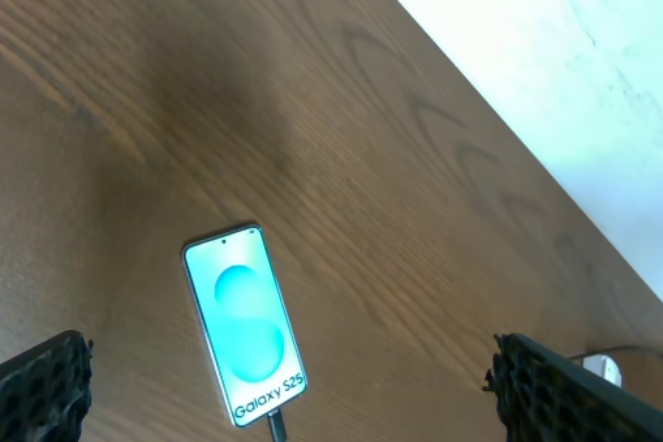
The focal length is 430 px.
need to line the fingers up with the phone, which way, left or right? Tell me briefly. Answer: The phone? left.
Tell me whether the jaws would still fall short of the phone once pushed 10 centimeters along their axis. Answer: yes
